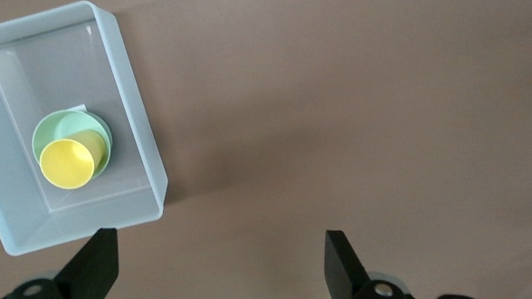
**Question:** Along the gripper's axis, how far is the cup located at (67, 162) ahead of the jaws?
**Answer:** It's 33.1 centimetres.

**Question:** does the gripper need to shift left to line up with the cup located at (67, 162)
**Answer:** yes

